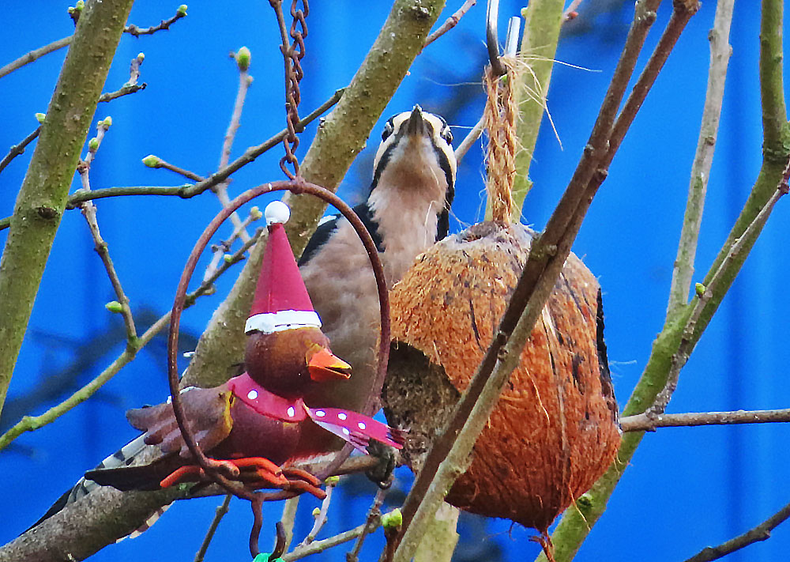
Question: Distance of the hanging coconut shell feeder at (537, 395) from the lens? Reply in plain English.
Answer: Roughly 40.2 cm.

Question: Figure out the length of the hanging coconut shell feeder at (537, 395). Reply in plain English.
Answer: around 15.6 cm

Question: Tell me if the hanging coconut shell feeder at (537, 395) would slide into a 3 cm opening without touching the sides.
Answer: No

